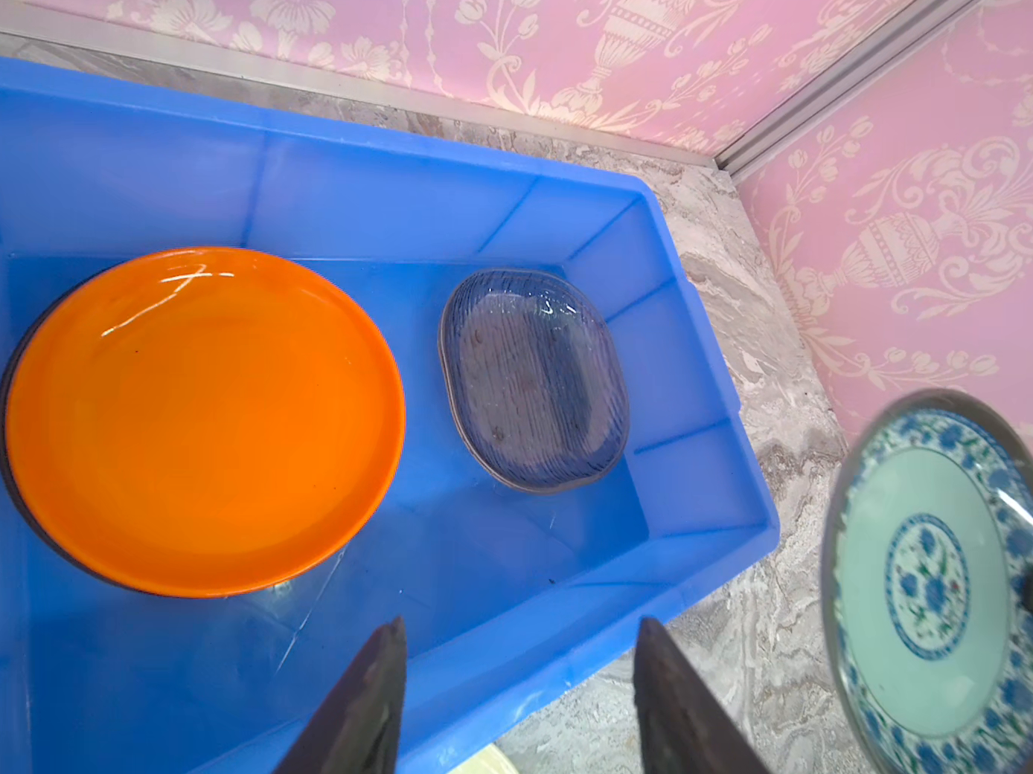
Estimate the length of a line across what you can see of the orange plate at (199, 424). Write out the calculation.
True size ≈ 14.0 cm
Opposite edges: (201, 247), (201, 598)
Size in pixels = 598 − 247 = 351 px
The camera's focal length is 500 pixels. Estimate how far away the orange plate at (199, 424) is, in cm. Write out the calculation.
Depth = focal length × true size ÷ size in pixels = 500 × 14.0 ÷ 351 = 19.9 cm
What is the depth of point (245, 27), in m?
0.330
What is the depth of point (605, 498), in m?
0.356
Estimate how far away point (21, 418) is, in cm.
17.8
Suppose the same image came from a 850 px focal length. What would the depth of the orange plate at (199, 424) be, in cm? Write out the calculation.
Depth = focal length × true size ÷ size in pixels = 850 × 14.0 ÷ 351 = 33.9 cm
